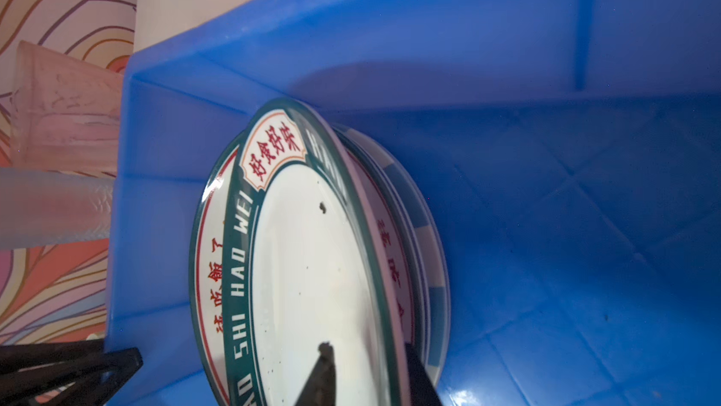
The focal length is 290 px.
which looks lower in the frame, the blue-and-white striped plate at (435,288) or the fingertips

The fingertips.

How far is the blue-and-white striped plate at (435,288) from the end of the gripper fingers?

Approximately 4.9cm.

